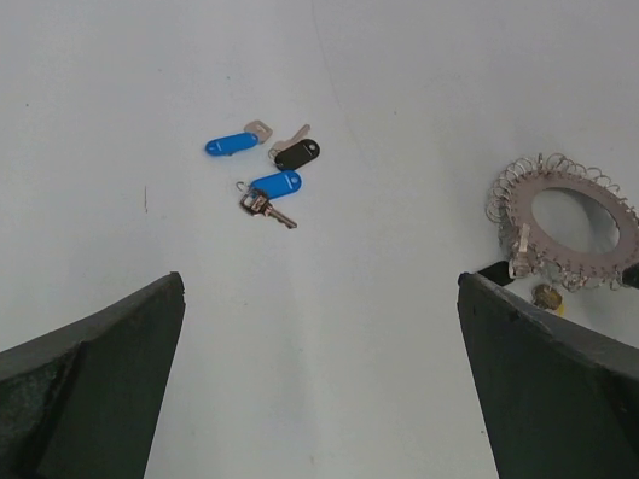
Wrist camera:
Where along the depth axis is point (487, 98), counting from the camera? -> I'd estimate 0.526 metres.
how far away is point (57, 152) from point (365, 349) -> 0.303 metres
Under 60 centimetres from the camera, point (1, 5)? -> Yes.
